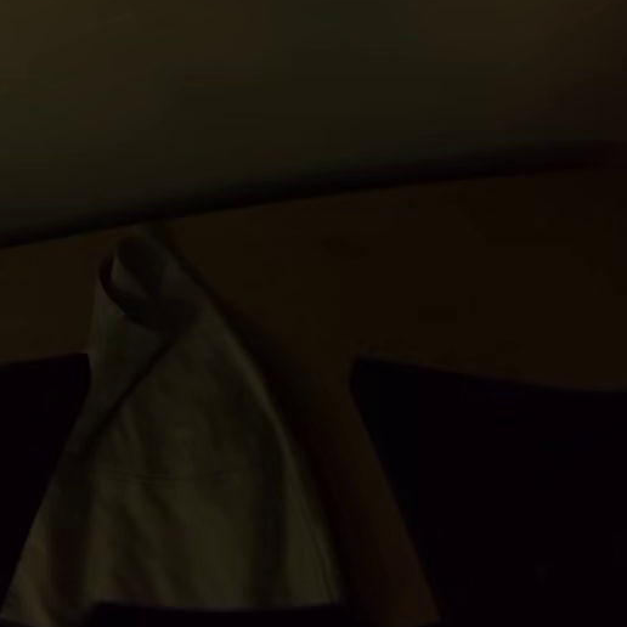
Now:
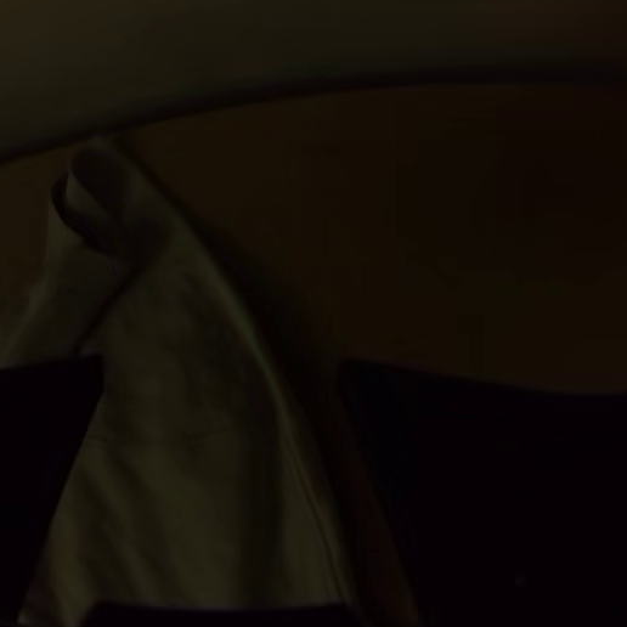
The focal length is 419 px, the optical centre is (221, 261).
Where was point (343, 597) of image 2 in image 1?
[336, 600]
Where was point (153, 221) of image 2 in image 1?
[186, 302]
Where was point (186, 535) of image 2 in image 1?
[207, 553]
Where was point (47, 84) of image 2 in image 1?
[94, 175]
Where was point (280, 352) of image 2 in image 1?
[286, 409]
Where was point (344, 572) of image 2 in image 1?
[336, 584]
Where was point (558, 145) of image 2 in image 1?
[524, 231]
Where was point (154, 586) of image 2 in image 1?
[177, 597]
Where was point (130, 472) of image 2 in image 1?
[162, 502]
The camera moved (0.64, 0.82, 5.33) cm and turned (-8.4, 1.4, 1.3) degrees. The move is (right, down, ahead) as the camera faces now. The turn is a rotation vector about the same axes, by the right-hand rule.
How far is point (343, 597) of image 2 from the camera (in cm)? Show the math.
In image 1: (336, 600)
Lens distortion: too large to triangulate
Depth by eye: about 13.8 cm
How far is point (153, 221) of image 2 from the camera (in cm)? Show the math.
In image 1: (186, 302)
Lens distortion: small
Corrected for the turn = (186, 302) rotated by (8.4, -1.4, -1.3) degrees = (176, 241)
Shift in x = 176 - 153 = 23 px
Pixels from centre = 176 - 221 = -45 px
Depth = (focal length * move right - pixels from centre * move ahead) / shift = (419 * 0.64 - (-45) * 5.33) / 23 = (268.16 - (-239.85)) / 23 = 508.01 / 23 = 22.1 cm
